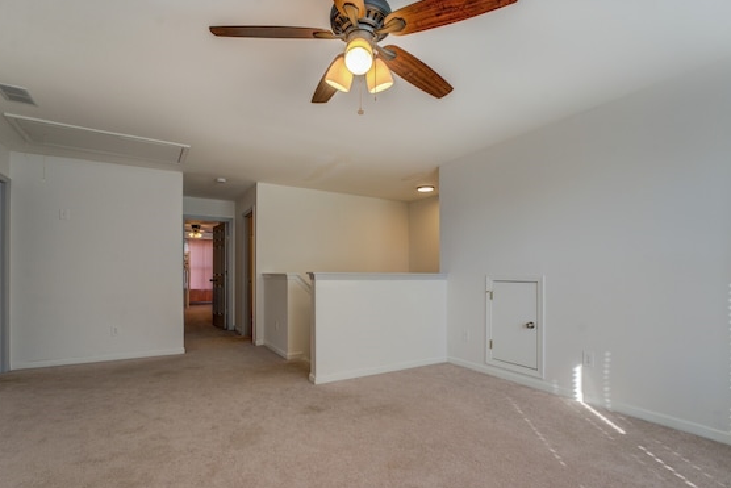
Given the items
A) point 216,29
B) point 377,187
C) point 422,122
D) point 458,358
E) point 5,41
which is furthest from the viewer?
point 377,187

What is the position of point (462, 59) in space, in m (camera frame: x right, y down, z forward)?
(0.58, -1.10, 2.23)

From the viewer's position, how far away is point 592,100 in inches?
109

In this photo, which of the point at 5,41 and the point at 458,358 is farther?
the point at 458,358

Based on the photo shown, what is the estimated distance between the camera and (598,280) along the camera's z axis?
112 inches

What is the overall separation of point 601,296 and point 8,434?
4.21m

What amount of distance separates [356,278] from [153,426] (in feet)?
6.71

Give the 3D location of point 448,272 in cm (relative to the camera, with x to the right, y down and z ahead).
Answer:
(97, 34, 423)

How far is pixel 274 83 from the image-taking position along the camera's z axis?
2.47 meters

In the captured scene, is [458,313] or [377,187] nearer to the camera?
[458,313]

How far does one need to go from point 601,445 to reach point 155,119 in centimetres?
397

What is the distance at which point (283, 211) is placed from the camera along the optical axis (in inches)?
210

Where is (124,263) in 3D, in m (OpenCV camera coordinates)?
(-2.92, 0.25, 4.34)

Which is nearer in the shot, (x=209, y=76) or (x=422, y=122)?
(x=209, y=76)

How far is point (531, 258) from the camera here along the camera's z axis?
132 inches

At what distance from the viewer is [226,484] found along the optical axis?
172cm

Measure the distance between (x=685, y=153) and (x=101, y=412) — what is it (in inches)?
176

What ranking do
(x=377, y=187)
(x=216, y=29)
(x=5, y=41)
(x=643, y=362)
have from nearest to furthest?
(x=216, y=29), (x=5, y=41), (x=643, y=362), (x=377, y=187)

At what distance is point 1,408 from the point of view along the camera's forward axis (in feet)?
8.70

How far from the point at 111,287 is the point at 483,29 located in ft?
15.1

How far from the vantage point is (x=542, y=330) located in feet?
10.5

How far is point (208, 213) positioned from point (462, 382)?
496 centimetres

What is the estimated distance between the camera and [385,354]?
3.75m
